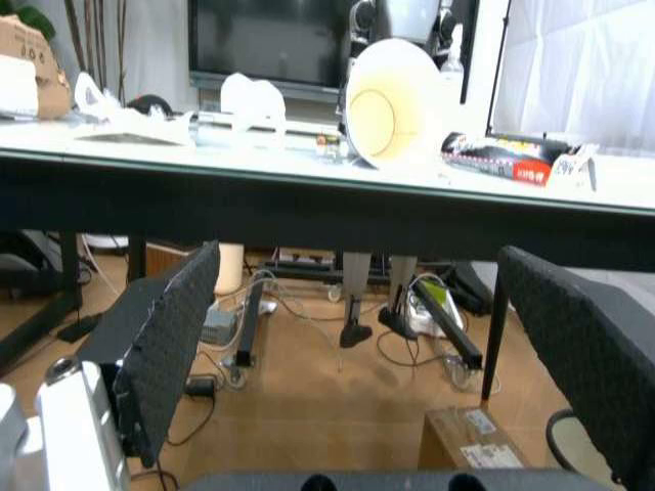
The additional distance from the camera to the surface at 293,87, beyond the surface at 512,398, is 0.93 metres.
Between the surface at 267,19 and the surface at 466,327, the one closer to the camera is the surface at 466,327.
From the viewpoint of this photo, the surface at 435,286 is 2.04 metres away.
